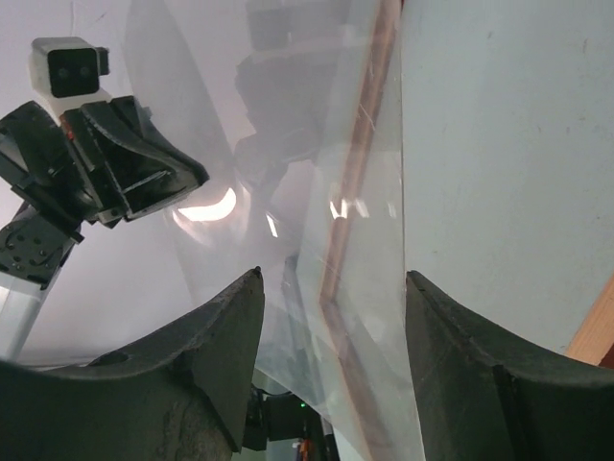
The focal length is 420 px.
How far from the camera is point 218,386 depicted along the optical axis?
0.092 m

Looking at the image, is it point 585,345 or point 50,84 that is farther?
point 50,84

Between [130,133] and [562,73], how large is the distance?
313 millimetres

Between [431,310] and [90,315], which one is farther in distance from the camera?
[90,315]

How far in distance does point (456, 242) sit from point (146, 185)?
25.3 centimetres

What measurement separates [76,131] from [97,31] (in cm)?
29.7

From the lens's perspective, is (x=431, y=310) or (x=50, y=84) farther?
(x=50, y=84)

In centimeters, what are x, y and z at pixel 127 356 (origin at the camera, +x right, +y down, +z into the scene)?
(-3.2, 2.3, 7.6)

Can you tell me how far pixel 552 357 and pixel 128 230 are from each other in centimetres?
77.8

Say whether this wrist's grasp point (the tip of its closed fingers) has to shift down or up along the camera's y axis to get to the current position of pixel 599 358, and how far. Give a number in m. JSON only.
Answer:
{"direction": "down", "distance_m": 0.032}

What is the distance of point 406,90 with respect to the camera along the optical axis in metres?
0.350

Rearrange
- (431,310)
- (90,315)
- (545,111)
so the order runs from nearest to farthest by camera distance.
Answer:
(431,310) → (545,111) → (90,315)

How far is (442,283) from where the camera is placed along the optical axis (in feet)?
0.947

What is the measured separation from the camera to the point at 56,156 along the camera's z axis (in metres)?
0.404

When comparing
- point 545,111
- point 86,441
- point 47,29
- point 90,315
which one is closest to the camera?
point 86,441

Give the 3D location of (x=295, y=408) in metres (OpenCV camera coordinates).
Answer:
(-0.016, 0.258, 0.600)

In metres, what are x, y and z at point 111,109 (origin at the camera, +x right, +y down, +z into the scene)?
(-0.163, -0.102, 0.358)

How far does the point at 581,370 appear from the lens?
0.195 feet

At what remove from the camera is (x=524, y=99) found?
0.214 metres

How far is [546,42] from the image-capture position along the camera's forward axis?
200mm

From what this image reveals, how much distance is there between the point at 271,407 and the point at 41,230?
372 mm

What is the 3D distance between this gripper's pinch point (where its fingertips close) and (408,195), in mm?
213

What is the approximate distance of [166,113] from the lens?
39.2cm

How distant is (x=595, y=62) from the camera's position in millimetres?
172

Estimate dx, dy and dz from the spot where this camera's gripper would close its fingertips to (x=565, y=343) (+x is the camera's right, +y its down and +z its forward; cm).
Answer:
(11.2, 3.6, 3.5)

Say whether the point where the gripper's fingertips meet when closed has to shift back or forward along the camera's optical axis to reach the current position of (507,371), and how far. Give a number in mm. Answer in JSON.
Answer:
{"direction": "back", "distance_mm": 88}

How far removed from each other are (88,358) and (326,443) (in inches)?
24.75
